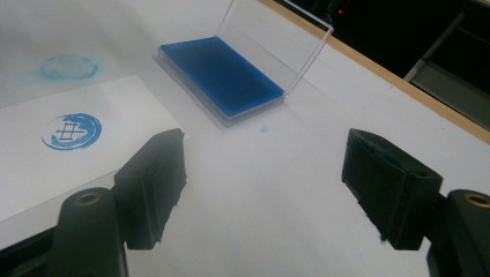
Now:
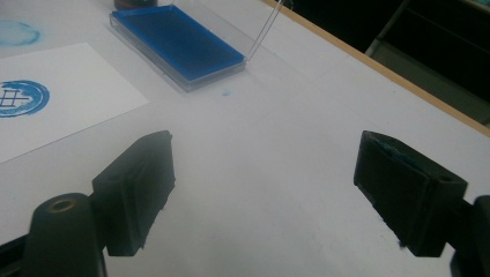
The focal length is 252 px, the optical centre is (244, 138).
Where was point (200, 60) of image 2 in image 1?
[240, 95]
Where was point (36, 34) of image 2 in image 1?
[94, 67]
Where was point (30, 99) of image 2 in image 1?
[85, 133]
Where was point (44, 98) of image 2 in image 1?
[97, 132]
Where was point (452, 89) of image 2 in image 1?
out of view
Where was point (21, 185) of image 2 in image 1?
hidden
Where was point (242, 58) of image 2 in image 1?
[281, 92]
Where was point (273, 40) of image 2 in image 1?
[313, 71]
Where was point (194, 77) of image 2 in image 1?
[234, 113]
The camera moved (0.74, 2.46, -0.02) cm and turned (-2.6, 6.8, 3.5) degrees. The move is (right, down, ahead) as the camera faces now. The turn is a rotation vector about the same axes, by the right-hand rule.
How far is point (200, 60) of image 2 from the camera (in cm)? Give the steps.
Same point in image 1: (240, 95)
Lens distortion: small
Without the rotation = (240, 95) rotated by (2.6, -6.8, -3.5) degrees = (207, 84)
Parallax in y = 84 − 60 = 24 px
Pixels from centre = 84 − 138 = -54 px
Depth = (focal length × move down − pixels from centre × move ahead) / parallax = (252 × 2.46 − (-54) × (-0.02)) / 24 = (619.92 − 1.08) / 24 = 618.84 / 24 = 25.8 cm
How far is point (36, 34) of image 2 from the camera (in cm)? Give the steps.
Same point in image 1: (94, 67)
Lens distortion: small
Without the rotation = (94, 67) rotated by (2.6, -6.8, -3.5) degrees = (43, 59)
Parallax in y = 59 − 34 = 25 px
Pixels from centre = 59 − 138 = -79 px
Depth = (focal length × move down − pixels from centre × move ahead) / parallax = (252 × 2.46 − (-79) × (-0.02)) / 25 = (619.92 − 1.58) / 25 = 618.34 / 25 = 24.7 cm
